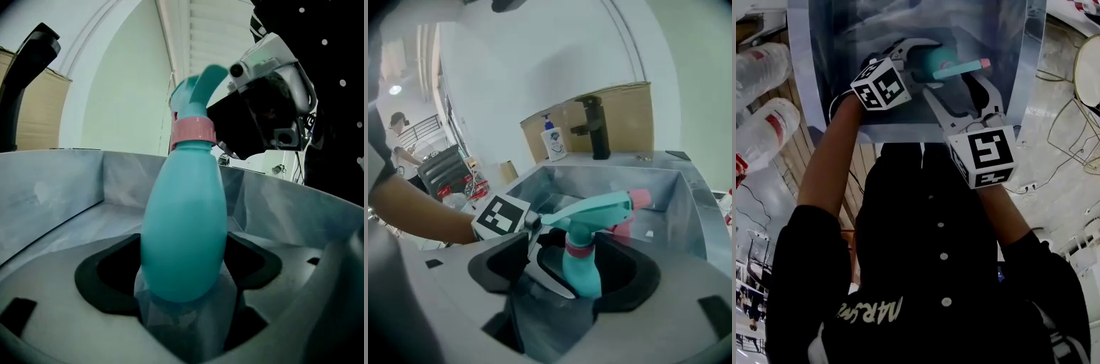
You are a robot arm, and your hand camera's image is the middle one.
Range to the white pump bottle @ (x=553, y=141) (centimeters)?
38

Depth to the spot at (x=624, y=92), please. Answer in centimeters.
21

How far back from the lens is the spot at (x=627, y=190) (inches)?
10

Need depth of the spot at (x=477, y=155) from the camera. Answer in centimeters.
155

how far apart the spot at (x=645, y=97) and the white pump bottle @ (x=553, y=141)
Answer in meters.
0.33

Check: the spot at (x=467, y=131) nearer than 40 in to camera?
No

